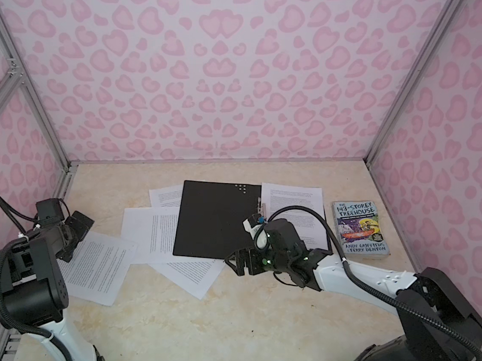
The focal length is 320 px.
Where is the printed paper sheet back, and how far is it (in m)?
(163, 197), 1.129 m
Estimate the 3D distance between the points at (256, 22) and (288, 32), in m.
0.097
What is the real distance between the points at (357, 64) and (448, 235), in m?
0.562
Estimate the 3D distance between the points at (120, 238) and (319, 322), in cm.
63.7
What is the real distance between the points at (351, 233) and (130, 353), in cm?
73.1
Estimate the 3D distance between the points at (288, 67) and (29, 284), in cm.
89.6
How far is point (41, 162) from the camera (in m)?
1.124
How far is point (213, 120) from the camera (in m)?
1.131
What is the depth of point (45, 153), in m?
1.154
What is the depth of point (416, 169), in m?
1.027
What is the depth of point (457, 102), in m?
0.858
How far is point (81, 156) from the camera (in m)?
1.257
